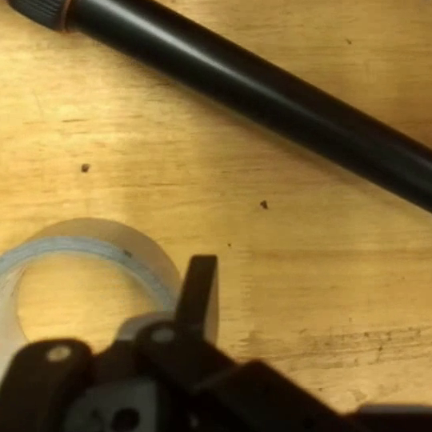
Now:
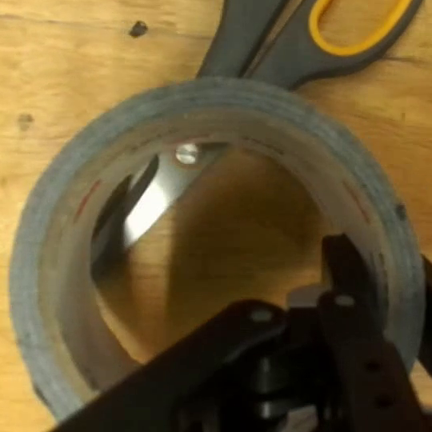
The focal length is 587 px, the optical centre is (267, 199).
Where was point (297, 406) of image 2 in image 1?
on the gripper
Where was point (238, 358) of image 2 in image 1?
on the gripper
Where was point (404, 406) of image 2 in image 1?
on the gripper
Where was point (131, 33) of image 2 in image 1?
out of view
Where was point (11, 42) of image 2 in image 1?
out of view
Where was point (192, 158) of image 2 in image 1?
out of view
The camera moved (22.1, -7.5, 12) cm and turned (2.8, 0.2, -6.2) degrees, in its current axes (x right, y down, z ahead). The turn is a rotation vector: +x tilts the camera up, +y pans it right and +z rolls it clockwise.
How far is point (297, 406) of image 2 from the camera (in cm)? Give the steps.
Match in image 1: it moves with the camera, so can't triangulate
Estimated depth ~ 12.3 cm
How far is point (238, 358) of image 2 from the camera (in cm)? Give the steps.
Match in image 1: it moves with the camera, so can't triangulate
Estimated depth ~ 11.2 cm
